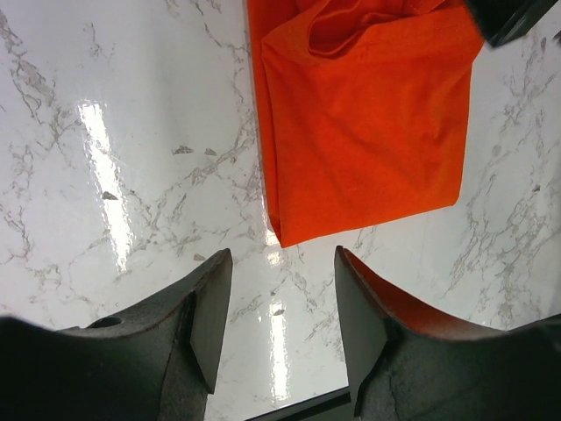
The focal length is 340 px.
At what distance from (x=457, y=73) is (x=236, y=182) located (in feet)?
0.68

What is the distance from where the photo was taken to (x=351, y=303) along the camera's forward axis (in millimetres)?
110

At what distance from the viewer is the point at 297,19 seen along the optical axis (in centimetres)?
21.2

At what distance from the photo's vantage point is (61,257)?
0.829 feet

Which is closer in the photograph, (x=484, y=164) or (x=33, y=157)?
(x=33, y=157)

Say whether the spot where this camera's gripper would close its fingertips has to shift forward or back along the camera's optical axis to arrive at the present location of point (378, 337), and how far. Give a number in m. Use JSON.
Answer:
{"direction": "back", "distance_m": 0.071}

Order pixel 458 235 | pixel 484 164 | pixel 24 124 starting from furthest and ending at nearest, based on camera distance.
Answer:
1. pixel 458 235
2. pixel 484 164
3. pixel 24 124

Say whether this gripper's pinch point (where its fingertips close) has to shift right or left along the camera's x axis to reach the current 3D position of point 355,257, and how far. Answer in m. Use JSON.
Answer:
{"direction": "right", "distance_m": 0.027}

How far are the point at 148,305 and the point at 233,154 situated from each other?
19.6cm

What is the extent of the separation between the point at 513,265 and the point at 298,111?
38.0 cm

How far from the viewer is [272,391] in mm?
382

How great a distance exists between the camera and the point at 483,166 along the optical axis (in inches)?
14.37

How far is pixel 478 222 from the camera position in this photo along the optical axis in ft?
1.30

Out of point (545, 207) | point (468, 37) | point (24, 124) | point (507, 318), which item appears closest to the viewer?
point (24, 124)

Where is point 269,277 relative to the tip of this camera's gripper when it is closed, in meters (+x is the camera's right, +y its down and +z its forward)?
(-0.013, 0.043, 0.174)

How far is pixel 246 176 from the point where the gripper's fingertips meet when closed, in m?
0.14

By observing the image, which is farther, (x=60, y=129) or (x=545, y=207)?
(x=545, y=207)

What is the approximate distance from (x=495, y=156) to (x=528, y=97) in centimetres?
6.5

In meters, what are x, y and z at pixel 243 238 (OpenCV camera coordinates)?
(-0.037, 0.023, 0.299)

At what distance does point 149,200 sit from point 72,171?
0.05m

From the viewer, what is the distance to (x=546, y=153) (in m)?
0.39

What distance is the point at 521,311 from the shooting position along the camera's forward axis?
0.50 metres

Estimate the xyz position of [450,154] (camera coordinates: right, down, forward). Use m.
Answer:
(0.152, -0.053, 0.315)

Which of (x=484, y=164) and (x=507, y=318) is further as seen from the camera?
(x=507, y=318)

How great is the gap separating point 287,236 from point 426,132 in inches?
5.98

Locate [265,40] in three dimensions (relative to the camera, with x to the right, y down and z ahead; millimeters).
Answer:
(-13, -113, 225)

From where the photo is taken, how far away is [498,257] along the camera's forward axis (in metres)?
0.43
